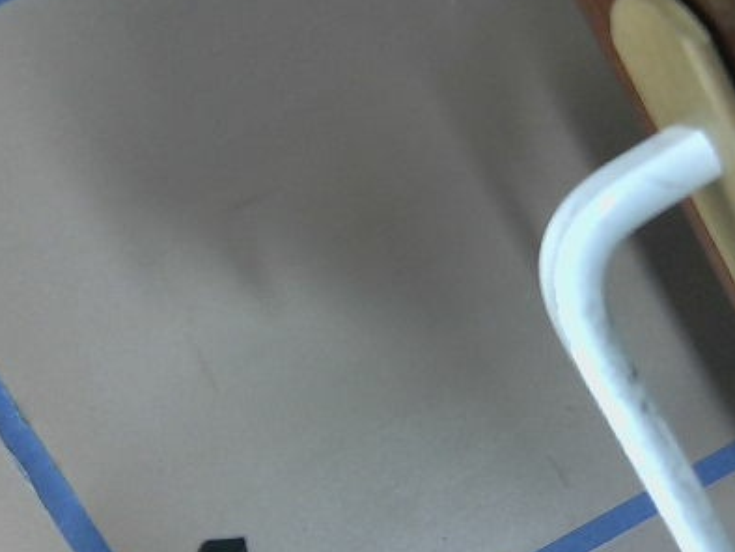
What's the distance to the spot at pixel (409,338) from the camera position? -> 28 cm from the camera.
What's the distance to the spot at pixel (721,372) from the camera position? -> 29 cm from the camera.
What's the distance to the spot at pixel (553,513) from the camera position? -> 29 cm from the camera.
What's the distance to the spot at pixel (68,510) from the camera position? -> 28 cm from the camera.
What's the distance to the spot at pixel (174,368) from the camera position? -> 28 cm from the camera.
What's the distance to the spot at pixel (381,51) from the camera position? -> 26 cm from the camera.
